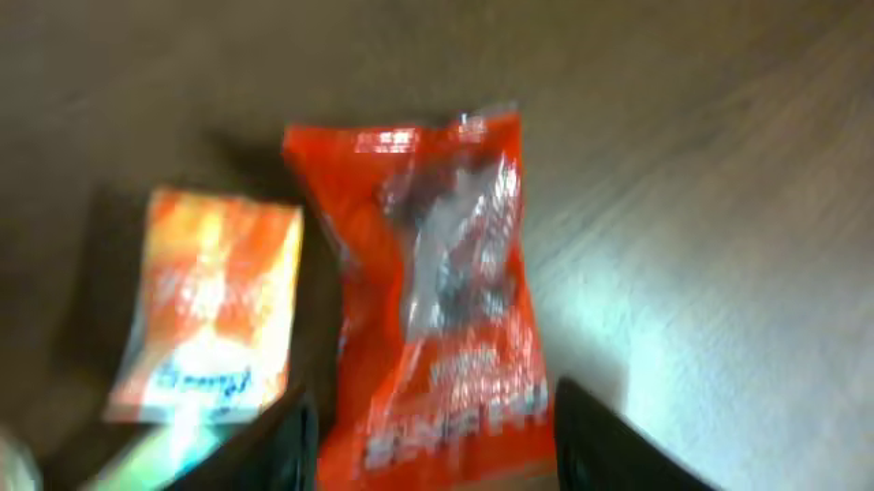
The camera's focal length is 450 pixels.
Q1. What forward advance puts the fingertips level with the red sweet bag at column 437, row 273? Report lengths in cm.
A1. Around 8.5cm forward.

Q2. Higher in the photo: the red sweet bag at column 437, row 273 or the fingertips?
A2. In the photo, the red sweet bag at column 437, row 273 appears higher than the fingertips.

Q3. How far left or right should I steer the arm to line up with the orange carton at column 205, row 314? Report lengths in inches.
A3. 3.2in left or so.

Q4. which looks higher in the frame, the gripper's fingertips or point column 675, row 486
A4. In the frame, the gripper's fingertips appear higher than point column 675, row 486.

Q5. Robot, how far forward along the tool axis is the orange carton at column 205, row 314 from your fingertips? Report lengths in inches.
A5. 2.2in along the approach axis.

